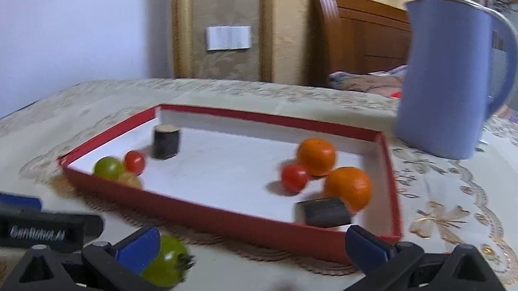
**Question:** A laser rangefinder at the camera fires one pulse that strikes both the red cherry tomato at 294,177 and the light switch. Does the reflection off the red cherry tomato at 294,177 come back earlier?
**Answer:** yes

**Question:** If the green tomato at 108,167 is going to bump into the light switch by moving sideways, it has to move which way in the picture, right or left?
**Answer:** right

**Question:** From the camera's view, which of the two is not the leftmost: the green tomato at 108,167 or the red cherry tomato at 294,177?
**Answer:** the red cherry tomato

**Question:** For a product photo, which of the light switch or the red cherry tomato at 294,177 would fit in the smaller light tent?
**Answer:** the red cherry tomato

**Question:** Scanning the image column by column from left to right, which do you reach first, the lilac jug or the red cherry tomato at 294,177?
**Answer:** the red cherry tomato

**Question:** If you cropped rows off the top of the photo one at a time, which of the lilac jug or the red cherry tomato at 294,177 would disappear first?
**Answer:** the lilac jug

